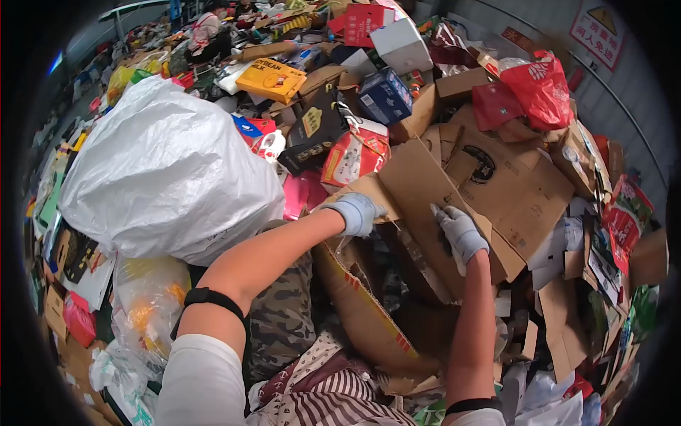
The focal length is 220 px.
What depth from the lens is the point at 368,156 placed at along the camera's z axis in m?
0.896

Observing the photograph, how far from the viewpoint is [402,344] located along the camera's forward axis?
1.192 ft

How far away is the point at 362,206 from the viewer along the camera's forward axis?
0.399m

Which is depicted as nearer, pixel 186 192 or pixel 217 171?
pixel 186 192

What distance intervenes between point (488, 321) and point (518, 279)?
37.40 inches

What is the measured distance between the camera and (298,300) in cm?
40.5

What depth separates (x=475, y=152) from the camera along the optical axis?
97.0 centimetres

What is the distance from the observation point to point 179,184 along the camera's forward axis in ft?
1.250

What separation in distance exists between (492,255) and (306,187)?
33.97 inches

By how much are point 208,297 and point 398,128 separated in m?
1.097

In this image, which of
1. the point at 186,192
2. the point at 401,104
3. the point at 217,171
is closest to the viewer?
the point at 186,192

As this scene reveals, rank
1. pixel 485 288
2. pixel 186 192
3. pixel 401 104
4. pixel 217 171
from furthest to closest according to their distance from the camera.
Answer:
1. pixel 401 104
2. pixel 217 171
3. pixel 186 192
4. pixel 485 288

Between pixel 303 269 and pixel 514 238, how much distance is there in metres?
1.008

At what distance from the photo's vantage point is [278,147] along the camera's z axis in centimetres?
103.8

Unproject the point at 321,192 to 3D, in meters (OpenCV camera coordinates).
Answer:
(-0.152, -0.114, 1.040)

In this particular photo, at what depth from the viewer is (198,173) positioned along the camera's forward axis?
0.406 m

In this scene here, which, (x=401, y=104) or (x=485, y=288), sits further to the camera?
(x=401, y=104)

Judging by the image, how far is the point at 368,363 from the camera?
45.1cm

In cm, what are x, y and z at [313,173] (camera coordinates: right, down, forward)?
(-20.7, -21.8, 110.5)

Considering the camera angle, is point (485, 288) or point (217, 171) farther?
point (217, 171)

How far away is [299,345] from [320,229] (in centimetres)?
26.3

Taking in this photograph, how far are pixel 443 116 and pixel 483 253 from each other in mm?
1170

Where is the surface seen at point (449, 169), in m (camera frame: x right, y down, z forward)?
(0.491, -0.238, 1.026)
